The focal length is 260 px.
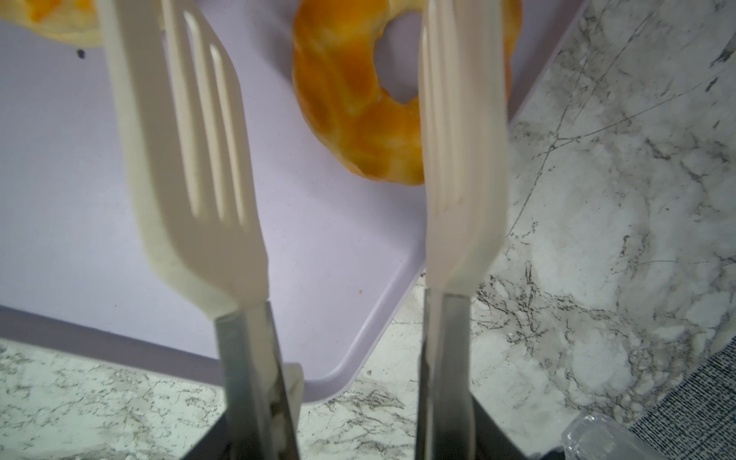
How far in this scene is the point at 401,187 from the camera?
0.154 m

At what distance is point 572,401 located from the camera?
271mm

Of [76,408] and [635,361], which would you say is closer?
[76,408]

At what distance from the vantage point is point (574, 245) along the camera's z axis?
19.7 centimetres

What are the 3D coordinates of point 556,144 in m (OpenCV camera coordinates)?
(0.127, -0.047, 0.165)

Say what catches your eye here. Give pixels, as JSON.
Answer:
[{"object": "ring doughnut", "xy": [350, 99]}]

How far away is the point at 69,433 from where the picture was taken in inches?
7.05

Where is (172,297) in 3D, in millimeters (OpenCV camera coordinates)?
(-112, 42, 155)

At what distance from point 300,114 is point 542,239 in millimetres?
187

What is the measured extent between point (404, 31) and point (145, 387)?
0.859 ft

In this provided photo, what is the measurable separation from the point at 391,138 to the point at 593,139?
5.81 inches

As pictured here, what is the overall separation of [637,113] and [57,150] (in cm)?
32.8

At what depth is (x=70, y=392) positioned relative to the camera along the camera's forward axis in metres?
0.168

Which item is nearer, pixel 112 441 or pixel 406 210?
pixel 406 210

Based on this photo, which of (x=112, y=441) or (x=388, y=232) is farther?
(x=112, y=441)

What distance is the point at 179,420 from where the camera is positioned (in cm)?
19.1

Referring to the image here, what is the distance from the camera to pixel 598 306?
0.226 metres

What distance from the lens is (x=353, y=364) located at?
0.192 m
